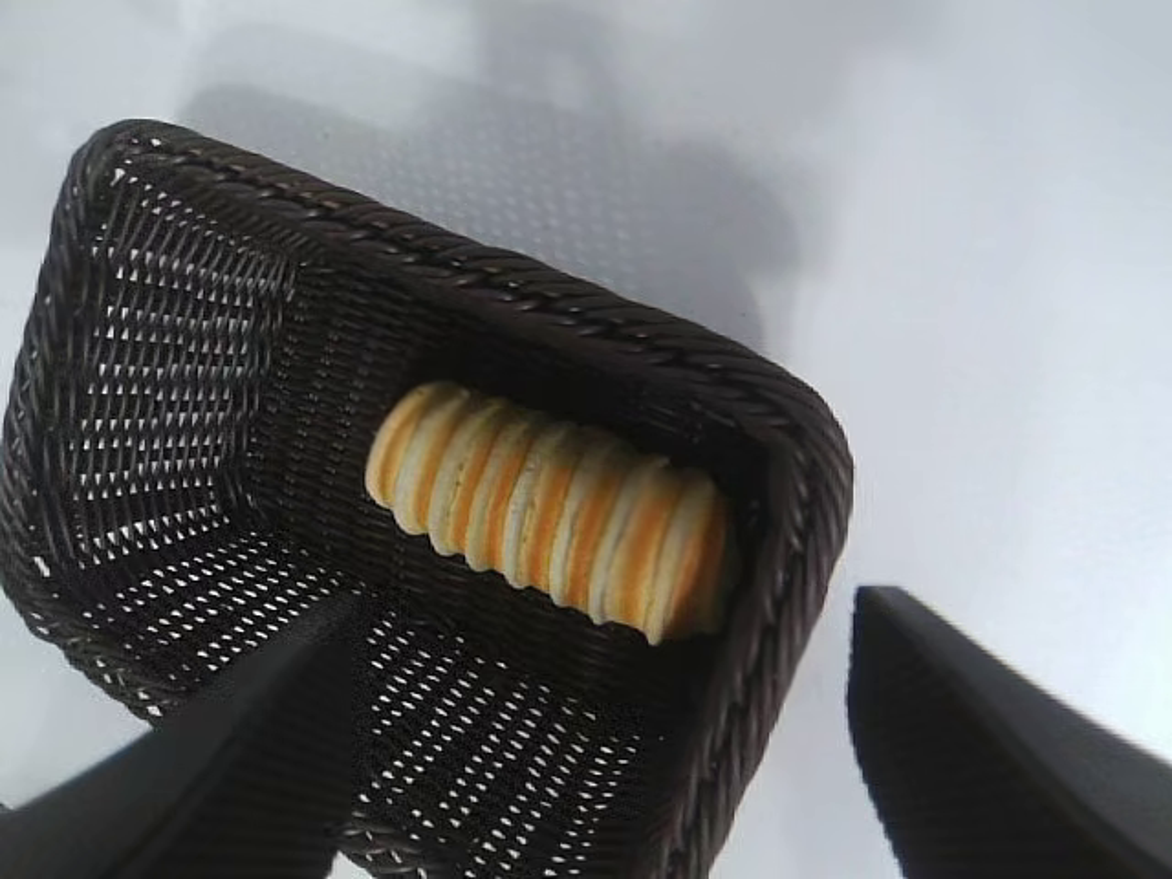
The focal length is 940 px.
Q1. What is the length of the bread at its widest or tallest, whichever is longer in cm?
A1. 13.1

Q2. Set the gripper width for the bread: how wide is it in cm?
A2. 5.9

Q3. Which lies at a shorter distance from the camera: the bread or the basket?
A3. bread

